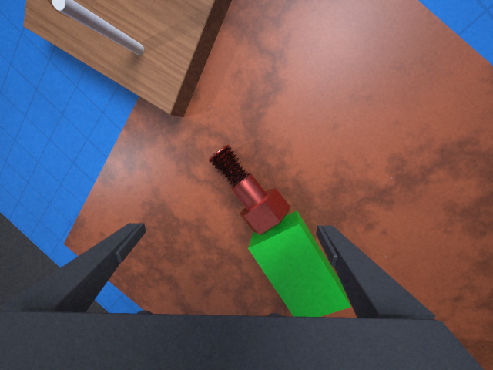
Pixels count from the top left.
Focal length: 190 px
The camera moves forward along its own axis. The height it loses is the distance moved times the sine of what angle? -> around 72°
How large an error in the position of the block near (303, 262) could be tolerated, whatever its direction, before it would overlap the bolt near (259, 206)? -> around 0.5 centimetres
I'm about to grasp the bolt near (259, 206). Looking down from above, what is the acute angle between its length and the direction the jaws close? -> around 51°
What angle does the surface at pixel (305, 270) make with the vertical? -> around 90°
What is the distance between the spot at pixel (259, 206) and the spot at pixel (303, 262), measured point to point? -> around 5.4 centimetres
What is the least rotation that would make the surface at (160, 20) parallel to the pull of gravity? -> around 90°
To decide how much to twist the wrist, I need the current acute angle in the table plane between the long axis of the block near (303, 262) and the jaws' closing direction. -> around 57°
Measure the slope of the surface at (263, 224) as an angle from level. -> around 0°
